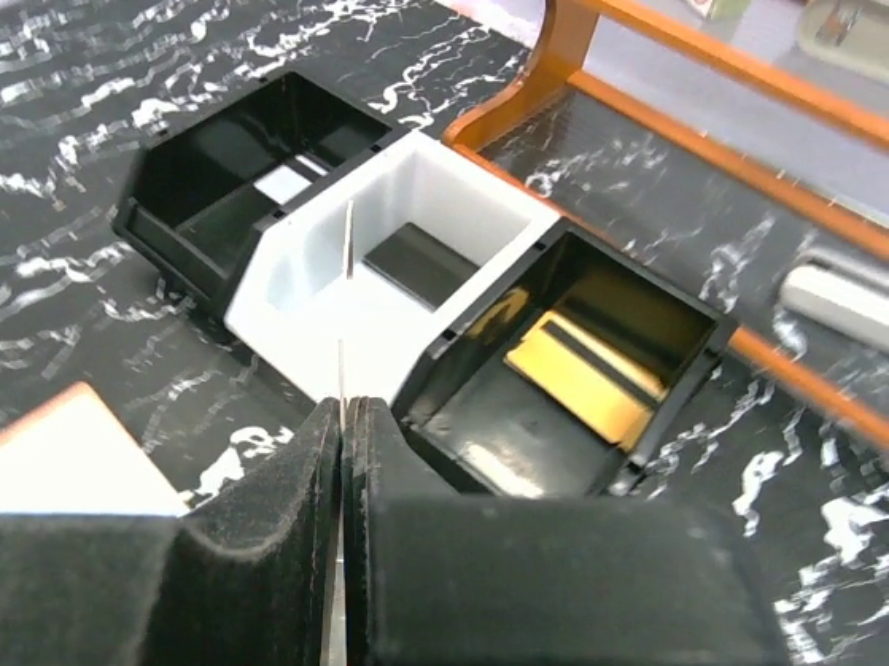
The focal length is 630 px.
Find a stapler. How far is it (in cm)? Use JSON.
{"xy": [837, 290], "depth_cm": 42.6}
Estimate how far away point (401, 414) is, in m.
0.338
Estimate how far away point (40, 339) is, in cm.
41.0
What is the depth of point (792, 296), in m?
0.443
